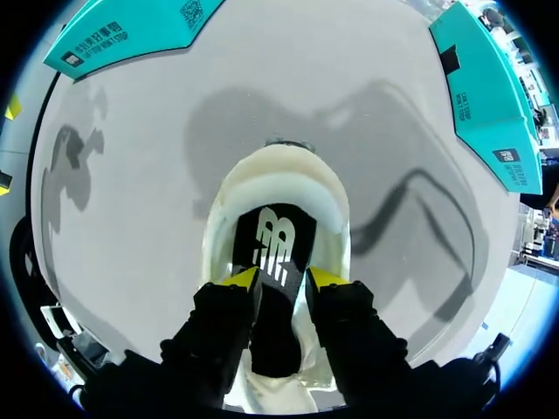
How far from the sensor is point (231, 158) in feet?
0.545

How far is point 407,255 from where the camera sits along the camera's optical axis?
0.183 m

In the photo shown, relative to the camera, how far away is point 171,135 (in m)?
0.161

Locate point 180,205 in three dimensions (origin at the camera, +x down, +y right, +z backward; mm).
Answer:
(4, -101, -166)

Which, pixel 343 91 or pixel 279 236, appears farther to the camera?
pixel 343 91

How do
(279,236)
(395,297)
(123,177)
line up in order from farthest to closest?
(395,297) > (123,177) > (279,236)

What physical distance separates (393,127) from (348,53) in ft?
0.357

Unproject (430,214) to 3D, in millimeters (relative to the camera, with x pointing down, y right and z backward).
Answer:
(16, 191, -182)

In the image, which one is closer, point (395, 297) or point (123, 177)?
point (123, 177)

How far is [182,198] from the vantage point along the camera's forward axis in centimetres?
16.6

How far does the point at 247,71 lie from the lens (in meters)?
0.160

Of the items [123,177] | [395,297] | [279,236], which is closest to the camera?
[279,236]

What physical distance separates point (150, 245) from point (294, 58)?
266 millimetres

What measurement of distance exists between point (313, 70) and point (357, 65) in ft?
0.202

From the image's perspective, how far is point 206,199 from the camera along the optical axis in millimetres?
167

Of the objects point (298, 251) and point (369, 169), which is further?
point (369, 169)

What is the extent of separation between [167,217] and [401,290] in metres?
0.295

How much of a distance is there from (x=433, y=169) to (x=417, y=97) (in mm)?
102

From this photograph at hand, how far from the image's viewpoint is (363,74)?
6.54 inches

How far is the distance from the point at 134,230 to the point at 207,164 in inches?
4.77

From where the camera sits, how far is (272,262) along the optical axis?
119 mm

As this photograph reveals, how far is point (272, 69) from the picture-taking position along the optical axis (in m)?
0.162

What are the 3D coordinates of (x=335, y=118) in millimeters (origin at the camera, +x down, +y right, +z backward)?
(-84, 55, -168)
